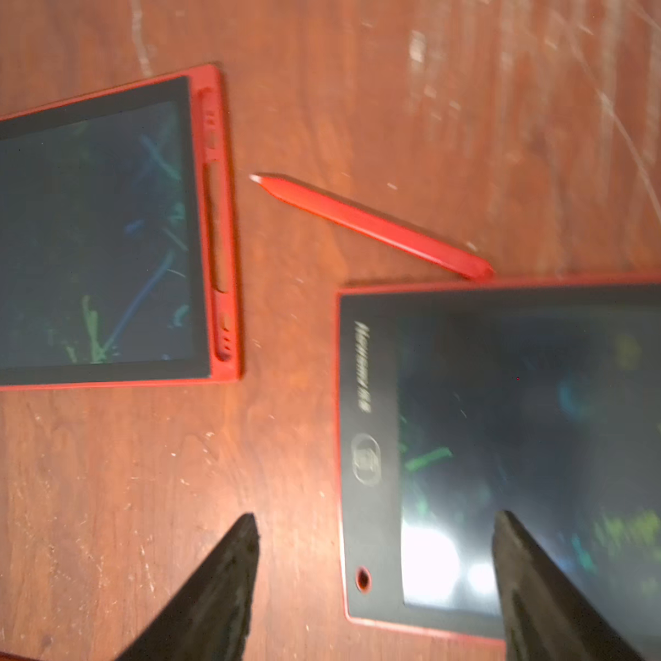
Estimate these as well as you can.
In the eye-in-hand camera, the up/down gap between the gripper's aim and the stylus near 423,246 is 4.6 cm up.
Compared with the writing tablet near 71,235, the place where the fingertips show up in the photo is lower.
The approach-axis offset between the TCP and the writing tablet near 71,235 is 13.1 cm.
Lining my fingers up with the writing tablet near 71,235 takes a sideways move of 16.5 cm to the left.
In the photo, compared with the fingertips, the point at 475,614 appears lower.
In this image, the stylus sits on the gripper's right.
